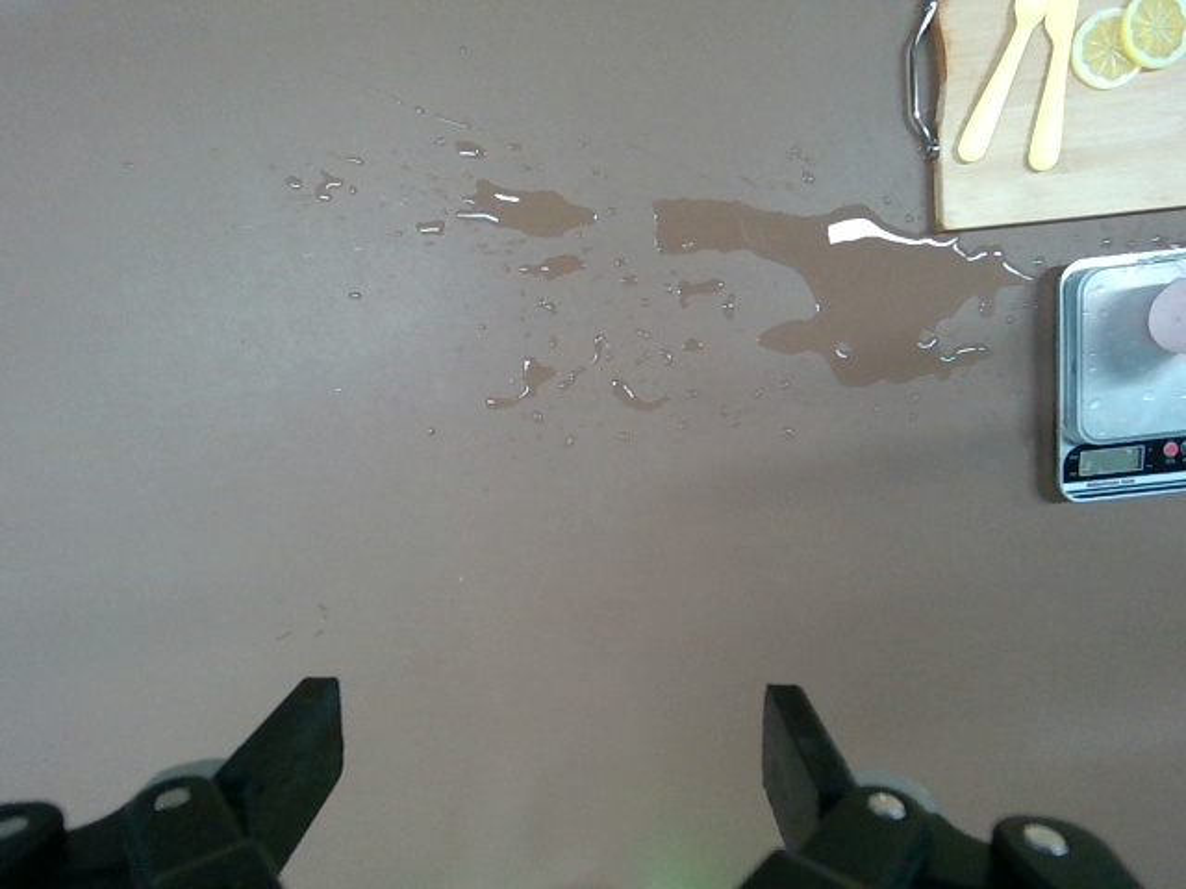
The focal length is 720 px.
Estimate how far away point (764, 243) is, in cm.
59.1
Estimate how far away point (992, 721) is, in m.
0.667
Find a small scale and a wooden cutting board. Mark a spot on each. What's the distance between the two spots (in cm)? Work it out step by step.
Small scale: at (1122, 304), depth ≈ 56.4 cm
Wooden cutting board: at (1122, 165), depth ≈ 56.8 cm
Gap in the image plane ≈ 11.2 cm
Depth gap = 56.8 − 56.4 = 0.4 cm
Distance = √(gap in the image plane² + depth gap²) = √(11.2² + 0.4²) = 11.2 cm
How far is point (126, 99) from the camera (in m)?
0.567
